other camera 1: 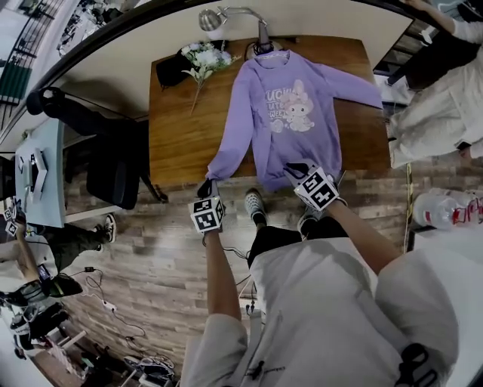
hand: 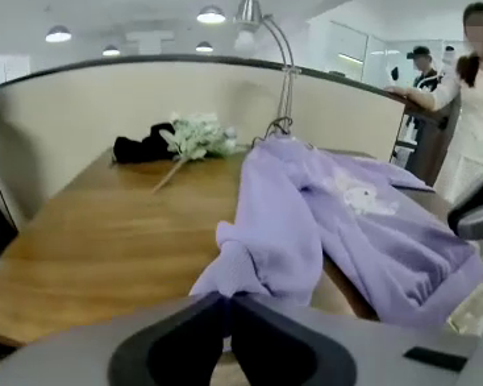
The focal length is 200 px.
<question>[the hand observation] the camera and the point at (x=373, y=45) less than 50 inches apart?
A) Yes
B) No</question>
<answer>B</answer>
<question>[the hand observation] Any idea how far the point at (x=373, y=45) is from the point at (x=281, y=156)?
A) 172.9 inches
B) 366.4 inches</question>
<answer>A</answer>
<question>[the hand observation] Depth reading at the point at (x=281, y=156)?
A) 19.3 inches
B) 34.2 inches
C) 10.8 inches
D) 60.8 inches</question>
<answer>A</answer>
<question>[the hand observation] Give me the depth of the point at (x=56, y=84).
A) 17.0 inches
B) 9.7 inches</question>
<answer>A</answer>
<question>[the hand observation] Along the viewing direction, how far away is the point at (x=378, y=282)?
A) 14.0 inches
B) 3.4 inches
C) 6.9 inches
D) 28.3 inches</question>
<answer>C</answer>
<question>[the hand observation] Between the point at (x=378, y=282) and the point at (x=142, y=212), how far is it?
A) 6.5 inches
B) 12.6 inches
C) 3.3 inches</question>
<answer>B</answer>
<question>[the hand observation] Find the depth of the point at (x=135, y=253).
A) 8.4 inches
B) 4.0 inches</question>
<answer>A</answer>
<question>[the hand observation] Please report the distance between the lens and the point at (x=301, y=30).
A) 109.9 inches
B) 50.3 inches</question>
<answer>A</answer>
